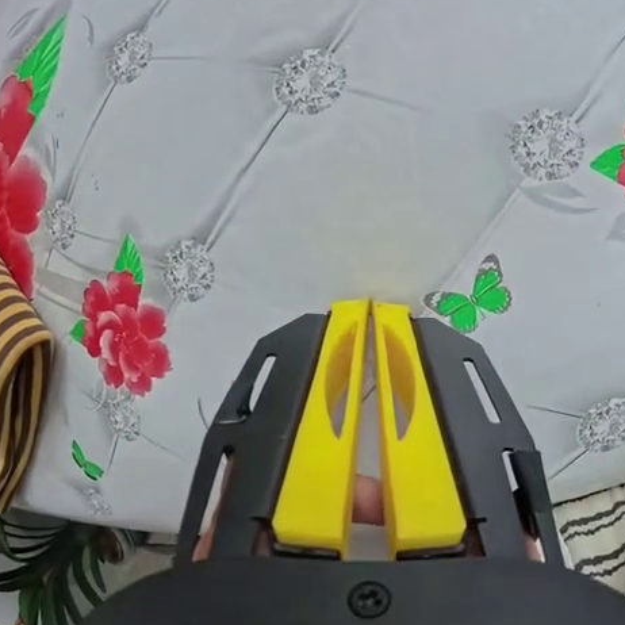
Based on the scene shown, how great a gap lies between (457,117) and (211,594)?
16.6cm

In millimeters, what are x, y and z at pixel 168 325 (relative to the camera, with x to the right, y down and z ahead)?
(-78, 7, 199)

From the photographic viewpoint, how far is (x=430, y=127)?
0.14 metres

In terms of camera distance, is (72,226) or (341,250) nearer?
(341,250)

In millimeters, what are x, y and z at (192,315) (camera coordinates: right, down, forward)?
(-62, 2, 193)

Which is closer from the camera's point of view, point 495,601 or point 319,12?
point 495,601

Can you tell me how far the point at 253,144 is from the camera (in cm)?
16.2

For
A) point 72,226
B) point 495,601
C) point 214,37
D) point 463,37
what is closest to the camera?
point 495,601

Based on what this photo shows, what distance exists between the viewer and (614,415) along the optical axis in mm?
133

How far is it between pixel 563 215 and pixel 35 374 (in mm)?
324

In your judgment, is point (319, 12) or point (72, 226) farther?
point (72, 226)

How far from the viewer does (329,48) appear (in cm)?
14.2

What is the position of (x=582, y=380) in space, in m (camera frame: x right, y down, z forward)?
(0.116, 0.031, 0.137)

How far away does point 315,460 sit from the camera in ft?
0.24

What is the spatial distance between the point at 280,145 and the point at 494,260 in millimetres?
104

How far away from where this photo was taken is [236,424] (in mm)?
83

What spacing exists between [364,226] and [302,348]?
7.5 cm

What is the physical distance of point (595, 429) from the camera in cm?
13.8

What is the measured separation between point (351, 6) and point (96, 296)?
20.6 centimetres

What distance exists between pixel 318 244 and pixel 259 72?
0.278 ft

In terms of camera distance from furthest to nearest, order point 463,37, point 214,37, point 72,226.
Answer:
point 72,226 > point 214,37 > point 463,37

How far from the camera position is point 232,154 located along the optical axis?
0.17 metres

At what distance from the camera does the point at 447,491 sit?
65mm
